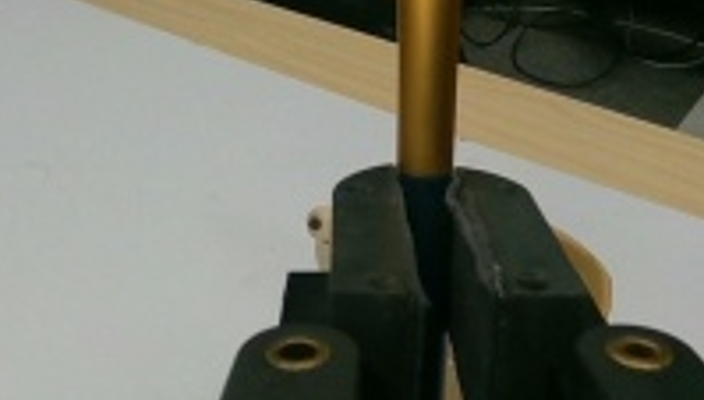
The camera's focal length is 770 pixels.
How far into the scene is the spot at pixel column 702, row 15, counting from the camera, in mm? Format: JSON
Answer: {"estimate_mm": 1911}
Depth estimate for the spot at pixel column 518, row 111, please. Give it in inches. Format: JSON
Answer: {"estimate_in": 18.4}
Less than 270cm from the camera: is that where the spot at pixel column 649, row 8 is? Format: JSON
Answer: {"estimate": true}
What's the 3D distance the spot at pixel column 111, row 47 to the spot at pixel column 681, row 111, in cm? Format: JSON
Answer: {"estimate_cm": 138.7}
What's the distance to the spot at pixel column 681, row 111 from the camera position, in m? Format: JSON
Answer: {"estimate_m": 1.600}
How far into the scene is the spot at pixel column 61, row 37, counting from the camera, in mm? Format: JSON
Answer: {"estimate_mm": 520}
